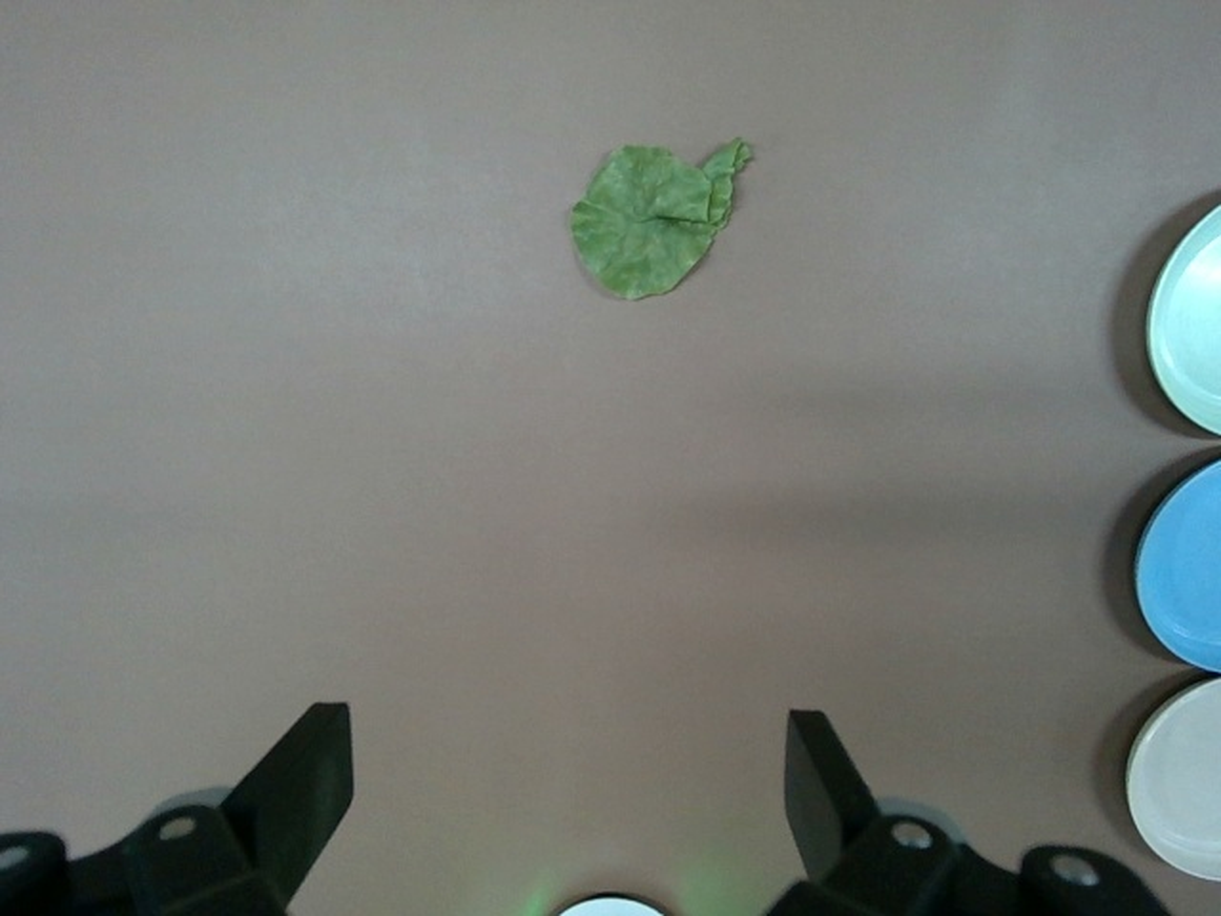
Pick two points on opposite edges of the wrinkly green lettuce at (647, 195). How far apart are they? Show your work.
Actual size: about 10.1 cm
Edge pixels: (603, 165), (712, 240)
Size in pixels = sqrt((712 - 603)^2 + (240 - 165)^2) = 132 px
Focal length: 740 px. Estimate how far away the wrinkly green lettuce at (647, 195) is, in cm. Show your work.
Distance from the camera = focal length * actual size / size in pixels = 740 * 10.1 / 132 = 56.6 cm
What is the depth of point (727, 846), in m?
0.694
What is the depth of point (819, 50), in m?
0.552
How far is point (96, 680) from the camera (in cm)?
67.6
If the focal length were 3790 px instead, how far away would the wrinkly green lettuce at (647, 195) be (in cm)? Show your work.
Distance from the camera = focal length * actual size / size in pixels = 3790 * 10.1 / 132 = 290.0 cm
